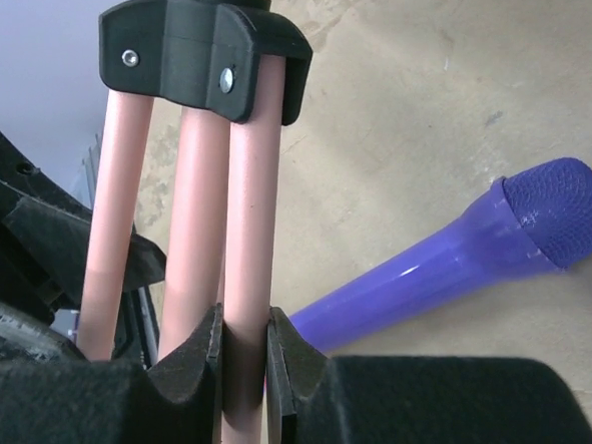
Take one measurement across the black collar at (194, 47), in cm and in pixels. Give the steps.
Physical span ≈ 5.5 cm
Opposite edges: (100, 27), (307, 72)
Span in pixels = sqrt((307 - 100)^2 + (72 - 27)^2) = 212 px
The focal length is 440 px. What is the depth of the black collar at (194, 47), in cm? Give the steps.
Distance from the camera = focal length * physical span / span in pixels = 440 * 5.5 / 212 = 11.4 cm
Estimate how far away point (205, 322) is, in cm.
11.8
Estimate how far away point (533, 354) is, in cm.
21.0
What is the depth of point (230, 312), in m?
0.116
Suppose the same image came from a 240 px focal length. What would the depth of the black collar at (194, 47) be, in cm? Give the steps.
Distance from the camera = focal length * physical span / span in pixels = 240 * 5.5 / 212 = 6.2 cm
